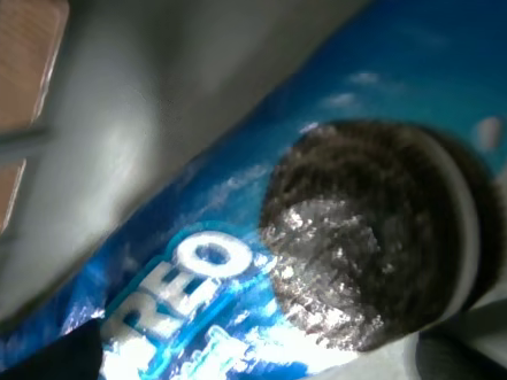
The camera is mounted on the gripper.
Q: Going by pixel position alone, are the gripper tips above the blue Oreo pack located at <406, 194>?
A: no
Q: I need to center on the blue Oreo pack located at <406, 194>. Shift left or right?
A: right
